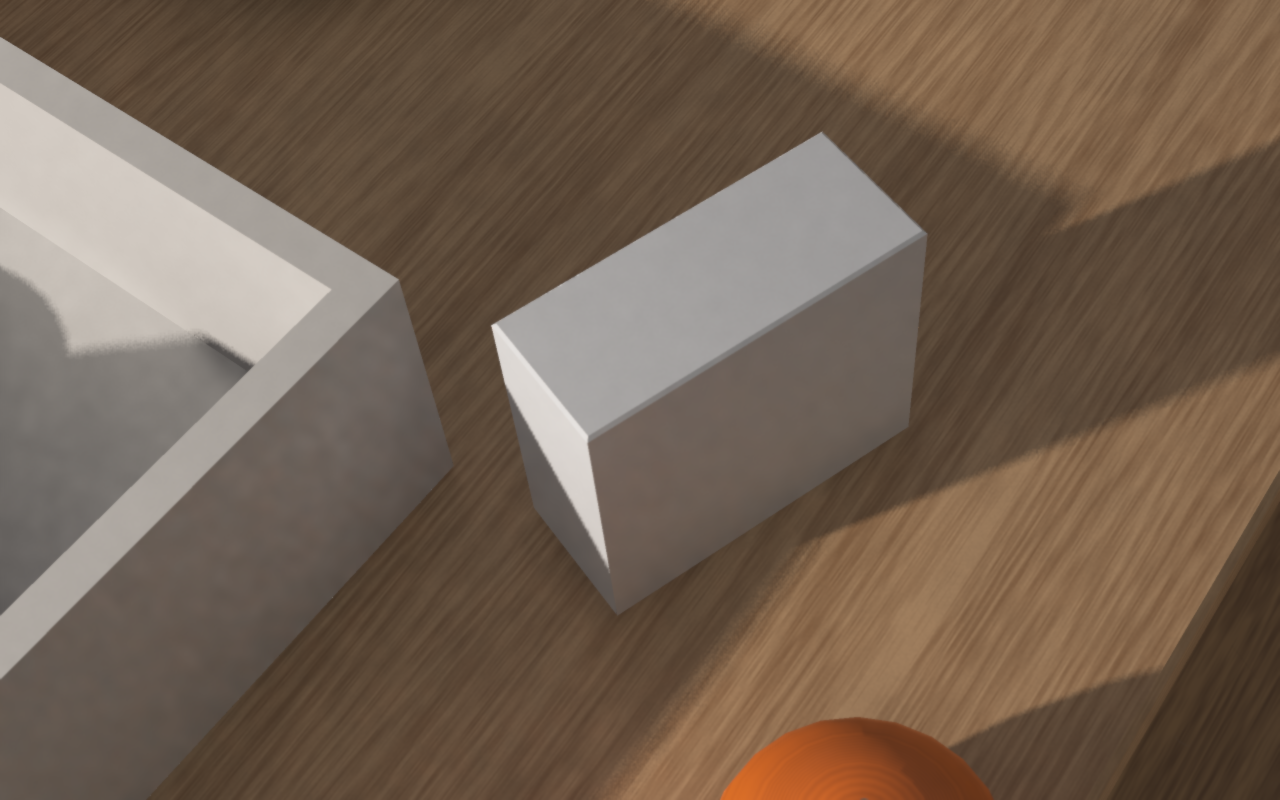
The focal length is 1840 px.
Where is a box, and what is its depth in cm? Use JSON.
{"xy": [716, 368], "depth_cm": 36.8}
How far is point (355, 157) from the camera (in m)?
0.50
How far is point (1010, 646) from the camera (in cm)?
41.0
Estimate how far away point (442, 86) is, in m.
0.52
